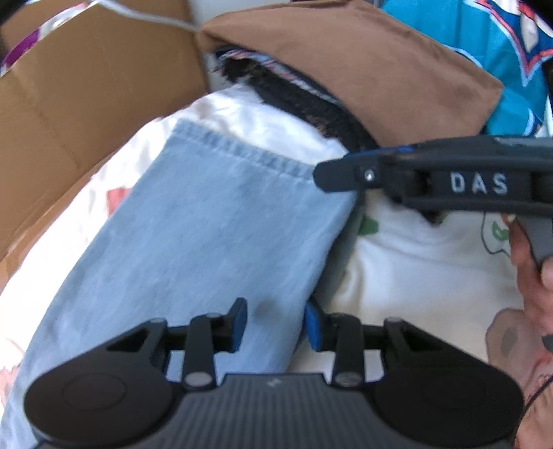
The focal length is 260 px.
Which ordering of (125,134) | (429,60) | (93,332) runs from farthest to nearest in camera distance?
(125,134) > (429,60) > (93,332)

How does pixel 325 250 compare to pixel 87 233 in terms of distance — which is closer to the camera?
pixel 325 250

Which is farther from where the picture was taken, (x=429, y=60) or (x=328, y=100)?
(x=429, y=60)

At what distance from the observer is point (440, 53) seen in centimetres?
23.0

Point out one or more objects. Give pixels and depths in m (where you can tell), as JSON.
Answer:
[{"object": "white printed sheet", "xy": [415, 263], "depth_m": 0.190}, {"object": "teal printed garment", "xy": [484, 52]}, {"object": "brown garment", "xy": [363, 69], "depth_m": 0.186}, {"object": "cardboard box", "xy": [69, 104]}]

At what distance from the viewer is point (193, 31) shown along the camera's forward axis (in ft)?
0.811

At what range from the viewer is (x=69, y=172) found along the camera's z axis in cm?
27.9

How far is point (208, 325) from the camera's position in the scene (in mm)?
93

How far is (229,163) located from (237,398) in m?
0.224

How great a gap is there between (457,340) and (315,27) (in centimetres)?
32.8

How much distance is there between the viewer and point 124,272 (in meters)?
0.199

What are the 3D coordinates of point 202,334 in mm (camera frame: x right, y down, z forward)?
(-26, 34, 86)

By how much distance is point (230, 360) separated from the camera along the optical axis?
162mm

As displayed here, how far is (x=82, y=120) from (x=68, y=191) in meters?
0.109

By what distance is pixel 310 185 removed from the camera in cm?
22.3

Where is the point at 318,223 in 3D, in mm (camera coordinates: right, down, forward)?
(36, -12, 205)

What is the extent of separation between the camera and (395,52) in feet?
0.675

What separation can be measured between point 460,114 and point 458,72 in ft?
0.322
